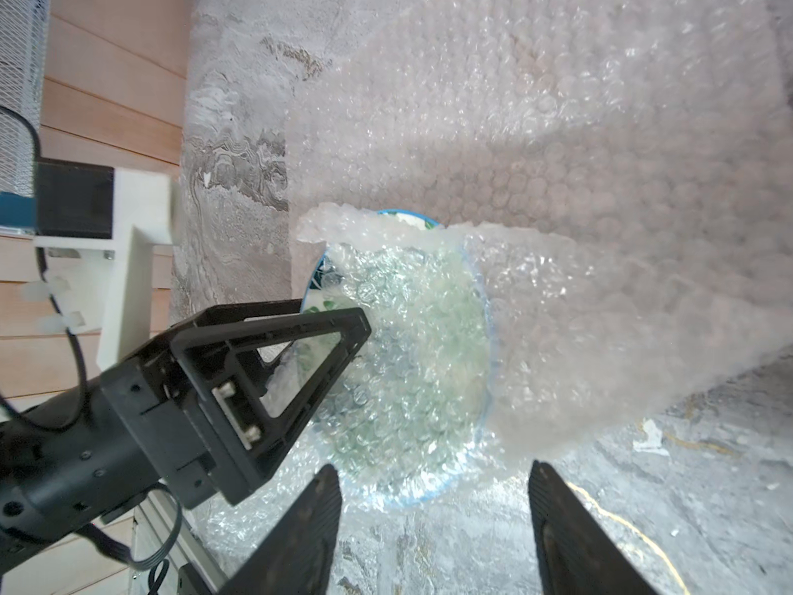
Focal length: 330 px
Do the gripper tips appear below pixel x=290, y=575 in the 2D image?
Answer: no
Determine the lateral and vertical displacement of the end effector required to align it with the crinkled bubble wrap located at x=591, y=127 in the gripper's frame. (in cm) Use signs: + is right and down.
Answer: [7, -8]
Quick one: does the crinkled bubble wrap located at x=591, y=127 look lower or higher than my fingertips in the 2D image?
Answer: higher
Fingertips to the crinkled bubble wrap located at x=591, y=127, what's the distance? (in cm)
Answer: 16
